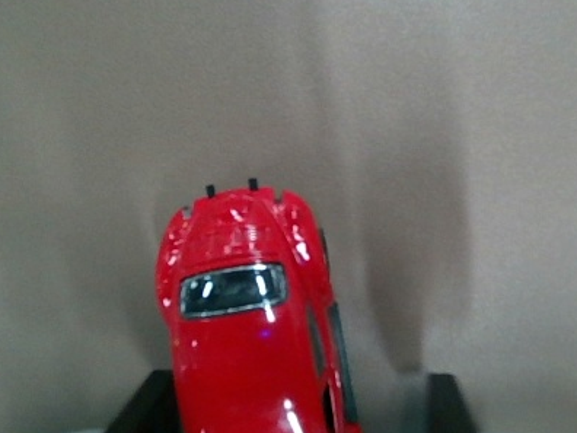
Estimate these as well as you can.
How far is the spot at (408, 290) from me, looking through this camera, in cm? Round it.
about 15 cm
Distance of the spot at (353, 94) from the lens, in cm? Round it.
about 14 cm
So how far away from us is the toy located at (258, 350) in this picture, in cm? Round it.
about 12 cm
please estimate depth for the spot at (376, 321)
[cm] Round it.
about 16 cm
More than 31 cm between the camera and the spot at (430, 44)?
no
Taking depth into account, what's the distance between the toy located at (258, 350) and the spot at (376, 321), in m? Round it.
about 0.05 m
